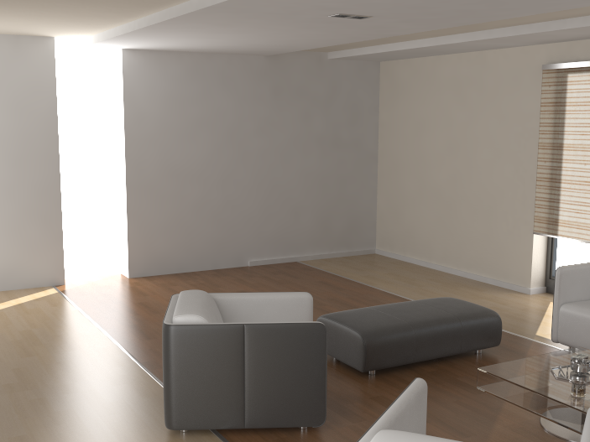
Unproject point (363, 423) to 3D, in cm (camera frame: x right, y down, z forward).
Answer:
(41, 119, 437)

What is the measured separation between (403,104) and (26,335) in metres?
5.36

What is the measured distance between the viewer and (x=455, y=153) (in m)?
8.54

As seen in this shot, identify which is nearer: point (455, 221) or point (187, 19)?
point (187, 19)

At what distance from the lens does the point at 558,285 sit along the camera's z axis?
5730 millimetres

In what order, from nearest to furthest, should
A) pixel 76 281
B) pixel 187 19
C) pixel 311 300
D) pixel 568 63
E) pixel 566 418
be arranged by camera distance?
pixel 566 418 → pixel 311 300 → pixel 187 19 → pixel 568 63 → pixel 76 281

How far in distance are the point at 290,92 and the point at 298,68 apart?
1.02ft

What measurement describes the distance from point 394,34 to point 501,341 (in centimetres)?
280

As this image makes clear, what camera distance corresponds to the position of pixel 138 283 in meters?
8.08

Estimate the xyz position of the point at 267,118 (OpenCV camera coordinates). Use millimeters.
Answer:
(-333, -1226, 8949)

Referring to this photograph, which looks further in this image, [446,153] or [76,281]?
[446,153]

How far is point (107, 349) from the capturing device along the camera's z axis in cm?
575

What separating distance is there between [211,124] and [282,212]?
1425mm

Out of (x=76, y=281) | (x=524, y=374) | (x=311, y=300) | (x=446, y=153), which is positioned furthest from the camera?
(x=446, y=153)

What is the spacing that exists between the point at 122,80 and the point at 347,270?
3.35 metres

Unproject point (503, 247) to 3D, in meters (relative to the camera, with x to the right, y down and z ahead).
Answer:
(2.23, 0.28, 7.96)

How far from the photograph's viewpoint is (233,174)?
28.9 feet

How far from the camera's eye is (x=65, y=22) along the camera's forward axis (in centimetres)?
646

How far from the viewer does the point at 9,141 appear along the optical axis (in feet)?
24.7

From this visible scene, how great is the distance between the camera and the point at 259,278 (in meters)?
8.34

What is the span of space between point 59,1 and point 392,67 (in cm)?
508

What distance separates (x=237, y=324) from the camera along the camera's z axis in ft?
13.4

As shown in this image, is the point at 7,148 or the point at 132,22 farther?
the point at 7,148
